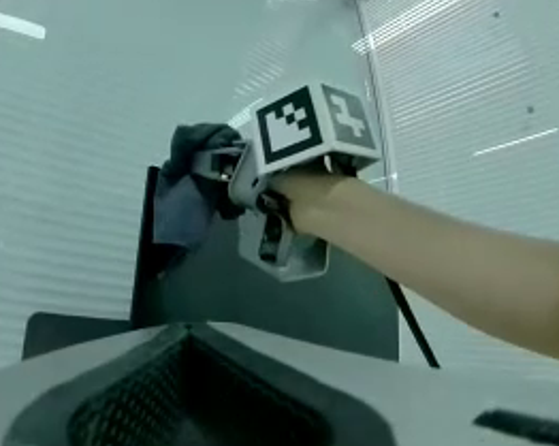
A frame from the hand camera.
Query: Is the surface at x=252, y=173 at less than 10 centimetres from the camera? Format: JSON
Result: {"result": false}
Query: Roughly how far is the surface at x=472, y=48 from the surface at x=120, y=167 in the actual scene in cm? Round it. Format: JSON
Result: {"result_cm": 119}
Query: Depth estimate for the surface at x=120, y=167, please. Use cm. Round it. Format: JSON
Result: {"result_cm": 53}
